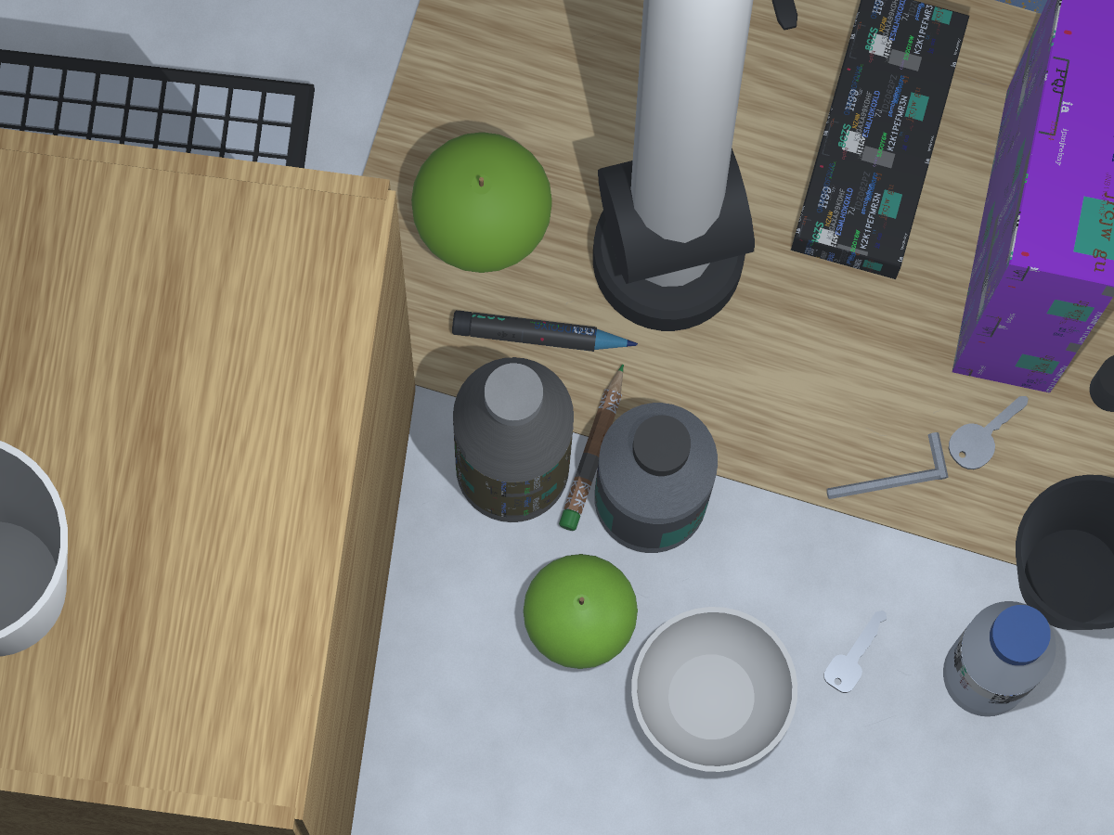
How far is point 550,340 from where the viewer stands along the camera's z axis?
2042mm

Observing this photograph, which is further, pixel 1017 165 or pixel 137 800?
pixel 1017 165

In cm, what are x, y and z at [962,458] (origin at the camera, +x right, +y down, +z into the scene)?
(22.7, 2.3, 203.9)

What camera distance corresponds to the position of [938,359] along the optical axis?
6.742ft

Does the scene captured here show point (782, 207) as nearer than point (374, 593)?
No

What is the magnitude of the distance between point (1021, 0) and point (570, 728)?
1.20 m

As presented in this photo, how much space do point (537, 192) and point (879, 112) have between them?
20.4 cm

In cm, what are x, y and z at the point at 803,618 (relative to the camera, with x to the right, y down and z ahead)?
(13.7, 11.2, 202.4)

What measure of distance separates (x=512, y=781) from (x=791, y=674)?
16.4 centimetres

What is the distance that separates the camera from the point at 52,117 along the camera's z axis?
2.06 metres

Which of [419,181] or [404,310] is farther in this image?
[419,181]

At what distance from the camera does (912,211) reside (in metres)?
2.04

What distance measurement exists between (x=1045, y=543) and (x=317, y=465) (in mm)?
555

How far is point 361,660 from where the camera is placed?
1.87m

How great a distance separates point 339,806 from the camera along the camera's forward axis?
6.071 feet

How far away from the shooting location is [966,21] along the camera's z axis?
6.786 ft

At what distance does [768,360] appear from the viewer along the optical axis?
205.3cm
